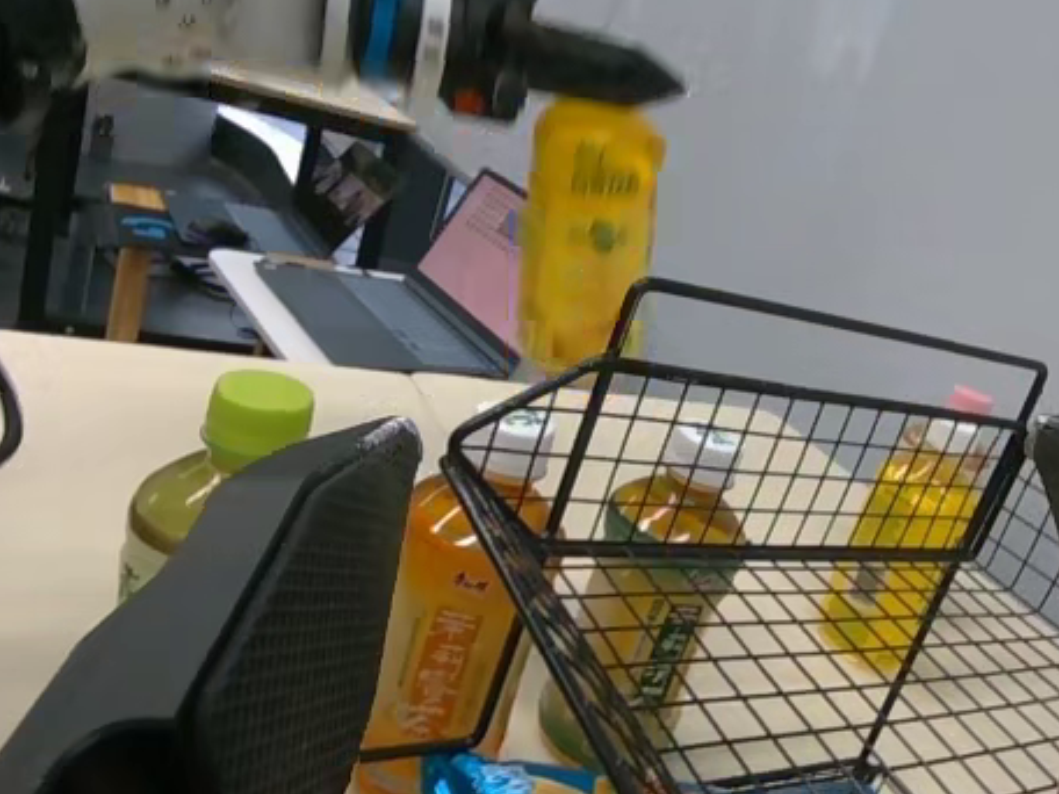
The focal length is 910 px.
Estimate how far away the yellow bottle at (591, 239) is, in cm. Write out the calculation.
Real span ≈ 5.7 cm
Opposite edges: (522, 230), (648, 248)
Apparent span = √((648 - 522)² + (248 - 230)²) = 127 px
Distance = focal length × real span / apparent span = 910 × 5.7 / 127 = 40.8 cm
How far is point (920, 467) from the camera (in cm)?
52.2
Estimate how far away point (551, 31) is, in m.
0.36
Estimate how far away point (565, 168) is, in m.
0.38
